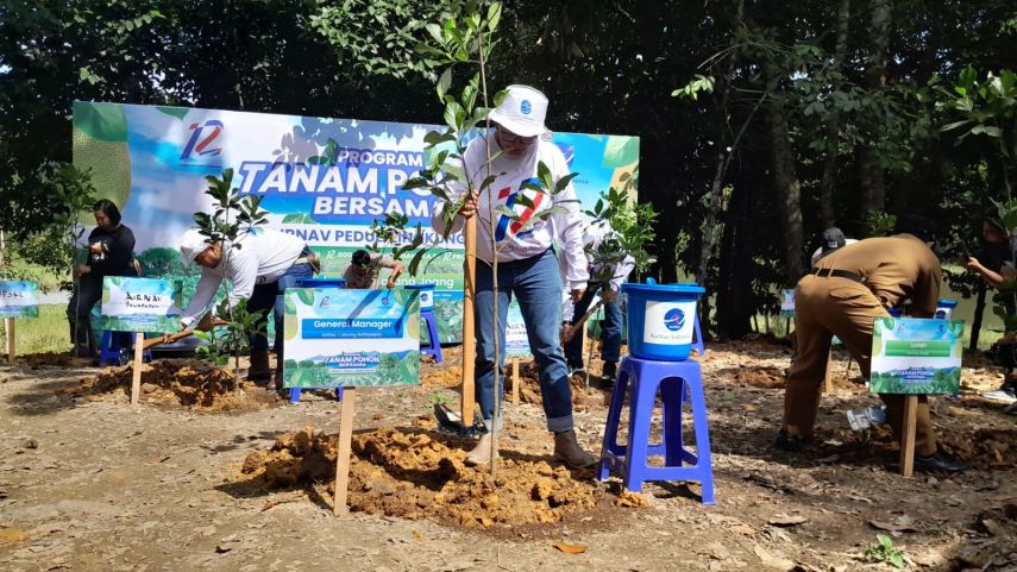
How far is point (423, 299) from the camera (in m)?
9.10
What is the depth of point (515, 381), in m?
6.98
